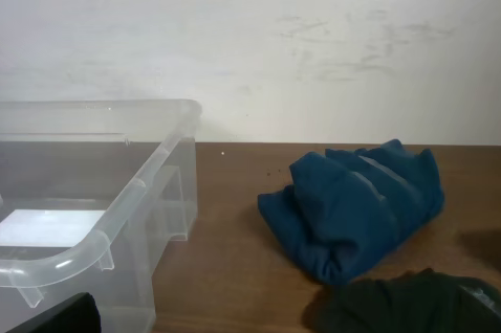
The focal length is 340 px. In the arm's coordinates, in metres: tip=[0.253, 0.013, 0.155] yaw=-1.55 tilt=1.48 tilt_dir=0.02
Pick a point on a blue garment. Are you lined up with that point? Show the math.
Blue garment: pixel (364, 195)
Spot straight below the gripper: below the picture
Offset right in the picture ≈ 0.091 m
Offset up in the picture ≈ 0.196 m
Picture right, in the arm's axes = (cos(yaw), sin(yaw)) = (cos(-1.55), sin(-1.55)) = (0.021, -1.000)
Picture up, in the arm's axes = (-sin(yaw), cos(yaw)) = (1.000, 0.021)
Move = offset right × picture right + offset up × picture up = 0.091 × (0.021, -1.000) + 0.196 × (1.000, 0.021) = (0.198, -0.087) m
New position = tip + move = (0.253, 0.013) + (0.198, -0.087) = (0.451, -0.074) m
Length of the move = √(0.198² + (-0.087)²) = 0.216 m
Lined up (within 0.02 m)? 0.216 ≥ 0.02, so no
